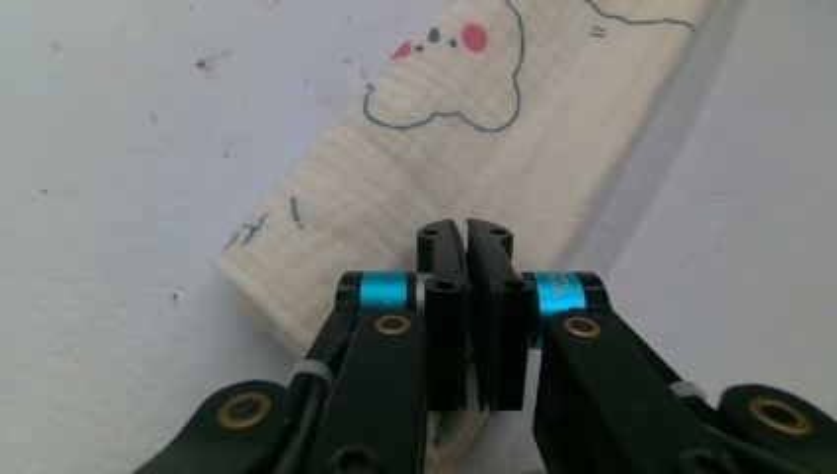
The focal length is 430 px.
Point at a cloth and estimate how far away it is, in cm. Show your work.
Position in the image: (486, 133)
Opposite edges: (384, 71), (573, 239)
Span in the image = sqrt((573 - 384)^2 + (239 - 71)^2) = 253 px
True span ≈ 7.8 cm
Depth = focal length * true span / span in the image = 430 * 7.8 / 253 = 13.3 cm
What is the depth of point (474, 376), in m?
0.09
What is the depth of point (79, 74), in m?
0.15
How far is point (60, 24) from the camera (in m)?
0.16
